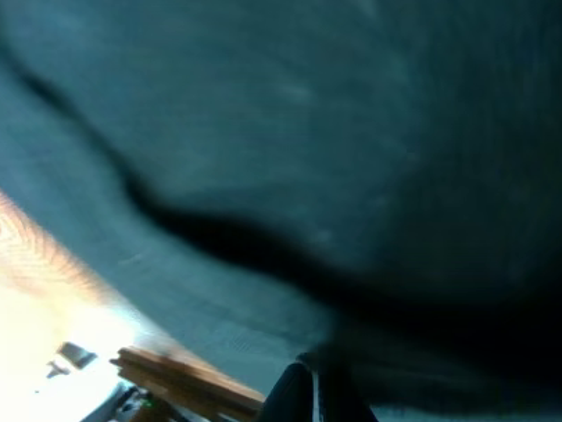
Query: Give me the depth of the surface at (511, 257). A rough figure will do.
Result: ~8 centimeters
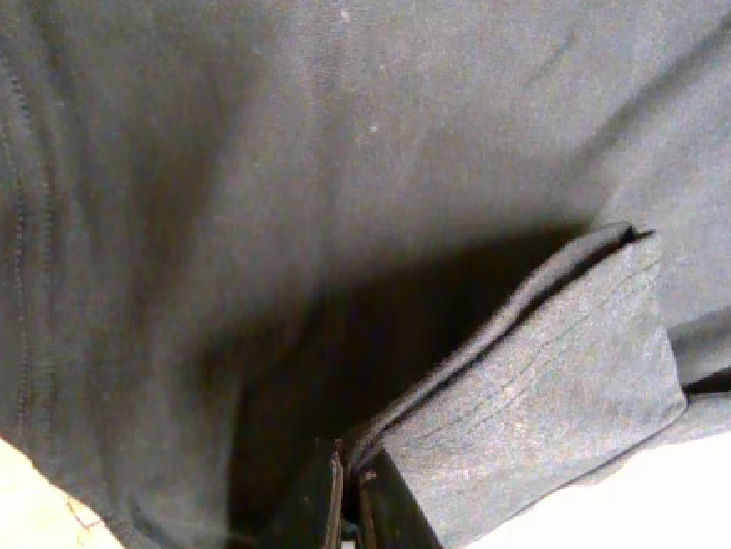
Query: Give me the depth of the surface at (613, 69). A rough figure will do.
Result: ~19 centimeters
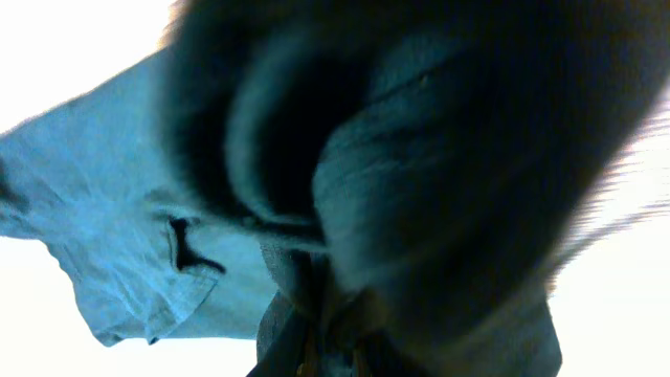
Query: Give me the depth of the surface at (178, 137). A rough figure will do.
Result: ~22 centimeters
